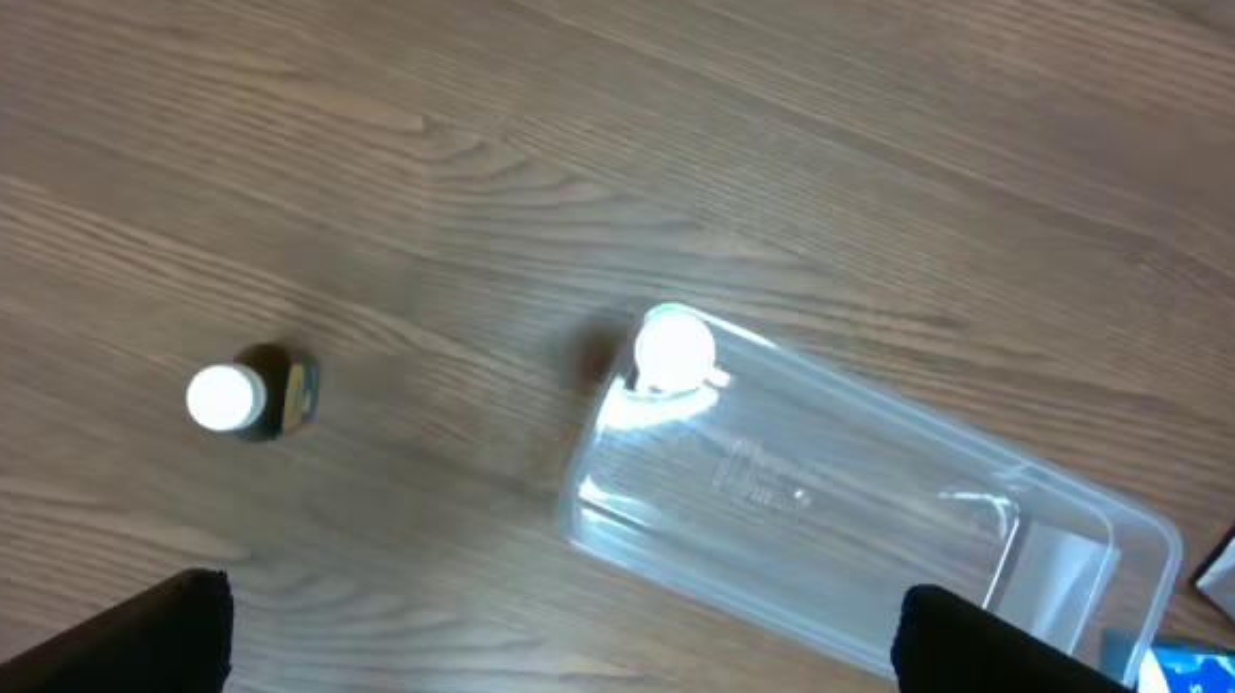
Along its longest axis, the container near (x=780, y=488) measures 40.4 centimeters.
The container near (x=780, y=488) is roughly 17.4 centimeters across.
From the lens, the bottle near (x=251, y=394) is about 31.2 centimeters away.
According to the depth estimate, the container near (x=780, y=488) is 45.1 centimeters from the camera.
